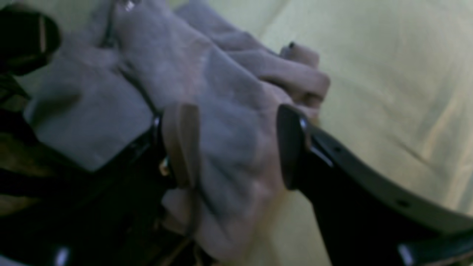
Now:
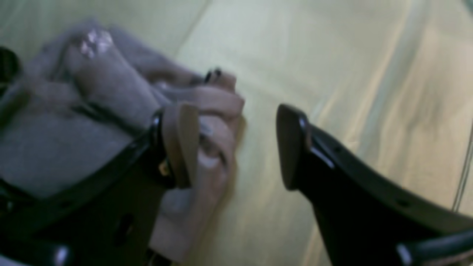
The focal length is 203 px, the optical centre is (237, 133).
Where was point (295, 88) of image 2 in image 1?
[406, 88]
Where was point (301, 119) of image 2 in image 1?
on the gripper
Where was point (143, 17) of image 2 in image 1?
out of view
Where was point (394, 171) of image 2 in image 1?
out of view
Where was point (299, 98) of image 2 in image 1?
[410, 101]
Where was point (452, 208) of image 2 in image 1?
out of view
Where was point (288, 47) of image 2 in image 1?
[401, 34]
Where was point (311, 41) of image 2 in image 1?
[433, 30]
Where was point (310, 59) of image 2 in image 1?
[430, 52]
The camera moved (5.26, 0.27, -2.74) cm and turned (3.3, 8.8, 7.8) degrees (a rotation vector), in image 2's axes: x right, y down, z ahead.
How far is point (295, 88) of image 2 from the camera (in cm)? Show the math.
Same point in image 1: (406, 88)
Lens distortion: small
With the camera's turn undone = (406, 88) rotated by (-3.3, -8.8, -7.8) degrees = (351, 86)
Shift in x = 351 - 295 = 56 px
Pixels from centre = 351 - 237 = 114 px
Depth = (focal length * move right - pixels from centre * move ahead) / shift = (203 * 5.26 - 114 * (-2.74)) / 56 = (1067.78 - (-312.36)) / 56 = 1380.14 / 56 = 24.6 cm
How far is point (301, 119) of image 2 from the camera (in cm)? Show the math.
Same point in image 1: it moves with the camera, so can't triangulate
Depth: about 8.3 cm
